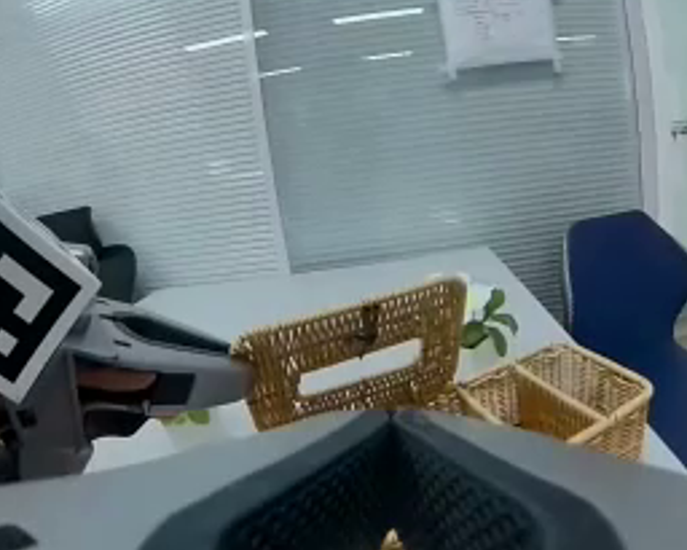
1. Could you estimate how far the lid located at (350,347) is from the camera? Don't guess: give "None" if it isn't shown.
about 29.7 centimetres
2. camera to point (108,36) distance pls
about 104.8 centimetres
